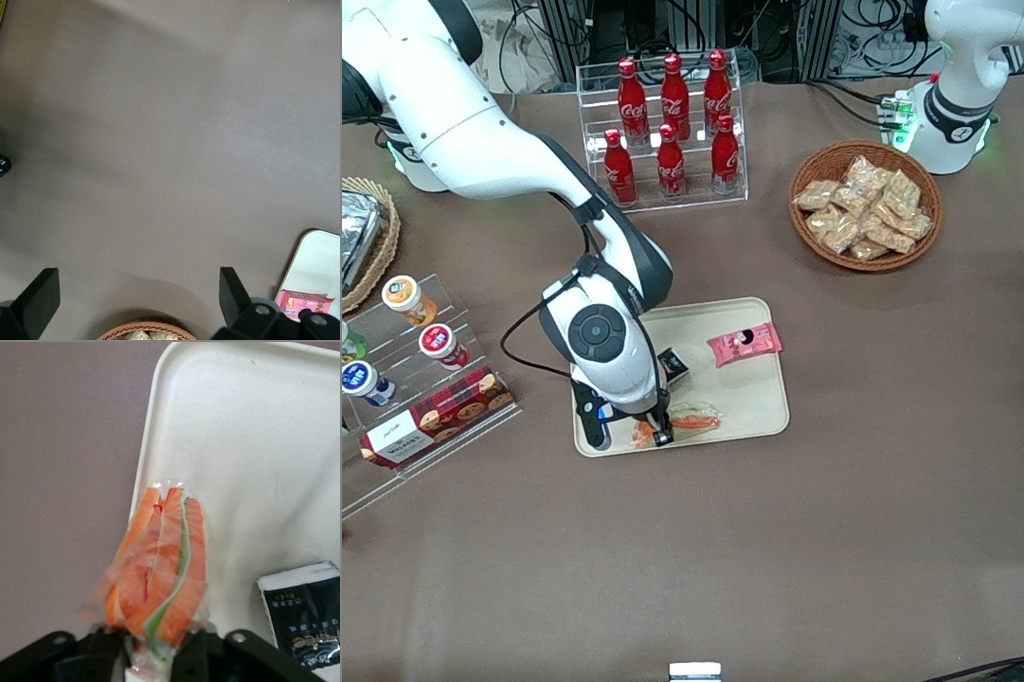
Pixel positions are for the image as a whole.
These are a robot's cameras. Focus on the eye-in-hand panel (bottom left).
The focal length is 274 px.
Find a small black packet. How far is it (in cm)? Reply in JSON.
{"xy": [307, 612], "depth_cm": 17.8}
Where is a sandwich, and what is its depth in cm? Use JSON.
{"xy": [160, 567], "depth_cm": 12.2}
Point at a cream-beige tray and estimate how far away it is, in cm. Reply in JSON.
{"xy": [266, 449], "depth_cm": 18.2}
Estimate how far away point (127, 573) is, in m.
0.121
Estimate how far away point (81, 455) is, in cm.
19.7
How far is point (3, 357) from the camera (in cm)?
18.6
